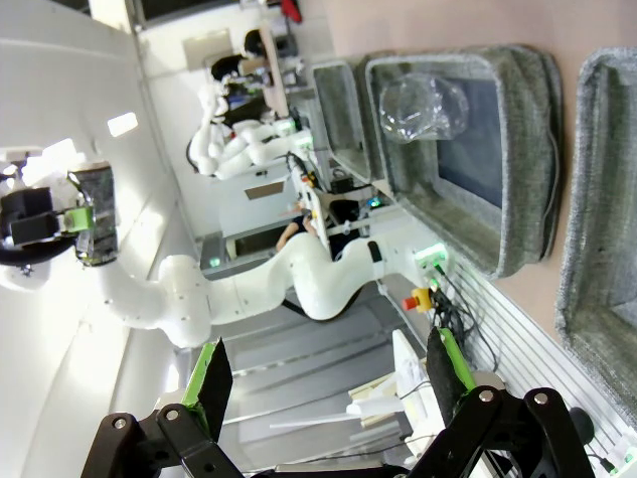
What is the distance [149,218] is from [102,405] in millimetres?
2718

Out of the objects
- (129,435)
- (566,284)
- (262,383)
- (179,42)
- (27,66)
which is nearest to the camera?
(129,435)

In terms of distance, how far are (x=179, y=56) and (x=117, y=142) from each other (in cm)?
235.3

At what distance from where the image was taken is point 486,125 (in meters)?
0.390

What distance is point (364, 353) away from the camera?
13.334ft

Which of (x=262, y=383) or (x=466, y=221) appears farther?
(x=262, y=383)

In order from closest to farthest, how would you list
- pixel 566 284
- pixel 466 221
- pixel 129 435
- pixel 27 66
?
1. pixel 129 435
2. pixel 566 284
3. pixel 466 221
4. pixel 27 66

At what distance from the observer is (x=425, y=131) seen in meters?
0.445

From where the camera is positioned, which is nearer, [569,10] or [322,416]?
[569,10]

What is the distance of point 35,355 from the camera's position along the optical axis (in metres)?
1.565

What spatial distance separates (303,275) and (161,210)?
182.09 inches

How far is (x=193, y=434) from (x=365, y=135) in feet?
1.852

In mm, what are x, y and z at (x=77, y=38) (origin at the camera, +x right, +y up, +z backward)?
(-2524, 2133, -2868)

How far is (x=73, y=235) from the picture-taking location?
351 mm

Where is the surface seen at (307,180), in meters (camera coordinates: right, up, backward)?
(-0.077, 0.404, -2.535)

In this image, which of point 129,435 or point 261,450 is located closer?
point 129,435

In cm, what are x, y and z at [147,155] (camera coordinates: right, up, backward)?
(-244.2, 120.5, -479.9)

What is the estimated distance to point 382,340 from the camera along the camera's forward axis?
419.4cm

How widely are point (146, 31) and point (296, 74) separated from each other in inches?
171.08

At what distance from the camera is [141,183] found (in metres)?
4.281

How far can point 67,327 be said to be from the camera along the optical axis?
1988 mm

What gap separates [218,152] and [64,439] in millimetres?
2066

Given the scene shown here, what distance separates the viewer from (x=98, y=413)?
1967 millimetres
